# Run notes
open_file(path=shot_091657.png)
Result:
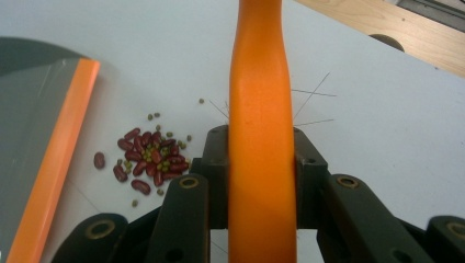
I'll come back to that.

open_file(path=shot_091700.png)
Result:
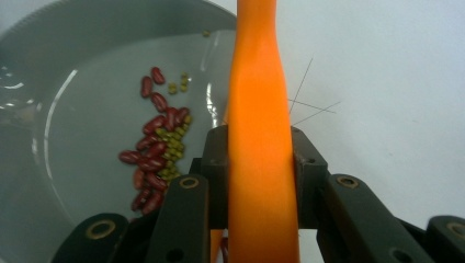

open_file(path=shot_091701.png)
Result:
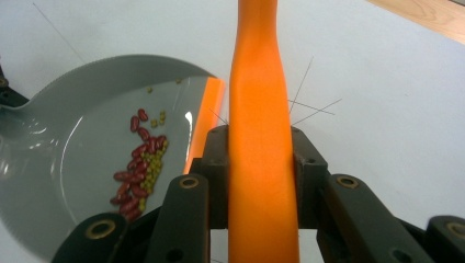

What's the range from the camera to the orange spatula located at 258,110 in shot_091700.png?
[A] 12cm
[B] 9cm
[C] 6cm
[B]
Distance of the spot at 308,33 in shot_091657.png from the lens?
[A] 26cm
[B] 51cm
[A]
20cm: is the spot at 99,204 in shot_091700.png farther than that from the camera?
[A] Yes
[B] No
[B]
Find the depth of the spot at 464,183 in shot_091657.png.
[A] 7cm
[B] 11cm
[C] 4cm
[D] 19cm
[D]
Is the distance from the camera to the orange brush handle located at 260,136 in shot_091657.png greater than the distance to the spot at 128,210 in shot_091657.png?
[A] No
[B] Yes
[A]
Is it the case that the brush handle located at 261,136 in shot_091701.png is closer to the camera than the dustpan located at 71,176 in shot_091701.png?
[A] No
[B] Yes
[B]
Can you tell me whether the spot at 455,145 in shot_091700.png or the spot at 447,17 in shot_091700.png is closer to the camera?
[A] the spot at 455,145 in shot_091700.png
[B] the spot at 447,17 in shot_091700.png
[A]
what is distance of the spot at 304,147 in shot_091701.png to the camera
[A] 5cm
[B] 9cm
[B]
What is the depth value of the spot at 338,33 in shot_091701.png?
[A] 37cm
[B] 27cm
[B]
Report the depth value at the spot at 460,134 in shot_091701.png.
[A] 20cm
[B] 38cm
[A]
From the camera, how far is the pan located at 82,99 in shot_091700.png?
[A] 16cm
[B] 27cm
[A]
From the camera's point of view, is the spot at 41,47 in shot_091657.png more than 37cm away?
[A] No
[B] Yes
[A]
